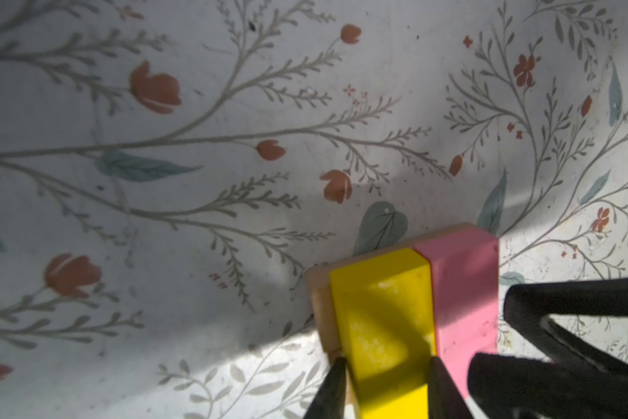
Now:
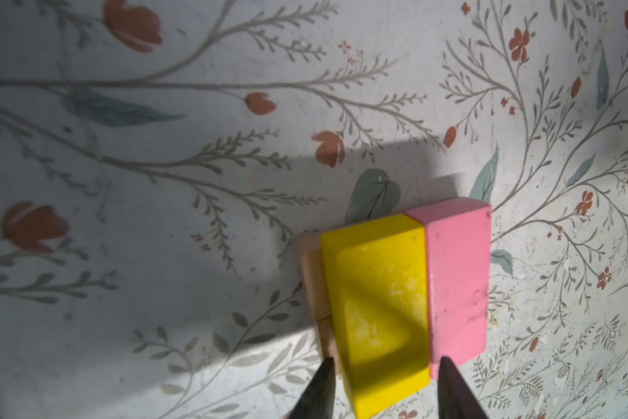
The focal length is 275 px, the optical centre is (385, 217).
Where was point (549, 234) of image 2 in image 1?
[563, 254]
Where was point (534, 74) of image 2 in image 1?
[541, 97]
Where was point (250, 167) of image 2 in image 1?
[263, 209]
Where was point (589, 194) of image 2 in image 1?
[605, 211]
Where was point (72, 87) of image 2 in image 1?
[103, 150]
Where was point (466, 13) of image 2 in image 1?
[468, 46]
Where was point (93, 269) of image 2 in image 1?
[123, 310]
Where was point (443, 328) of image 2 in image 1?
[451, 360]
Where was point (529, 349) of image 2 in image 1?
hidden
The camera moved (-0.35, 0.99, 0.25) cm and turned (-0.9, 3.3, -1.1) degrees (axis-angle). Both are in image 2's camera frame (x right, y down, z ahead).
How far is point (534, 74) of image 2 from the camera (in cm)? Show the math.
Same point in image 1: (541, 97)
Lens distortion: small, but non-square pixels can throw off triangulation
Depth ≈ 13.0 cm
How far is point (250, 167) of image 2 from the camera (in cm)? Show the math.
Same point in image 1: (263, 209)
Lens distortion: small
With the camera's turn undone = (263, 209) rotated by (0.9, -3.3, 1.1) degrees = (244, 202)
Parallax in y = 202 - 167 = 35 px
Pixels from centre = 202 - 217 = -15 px
Depth = (focal length * move down - pixels from centre * move ahead) / parallax = (275 * 0.99 - (-15) * 0.25) / 35 = (272.25 - (-3.75)) / 35 = 276 / 35 = 7.9 cm
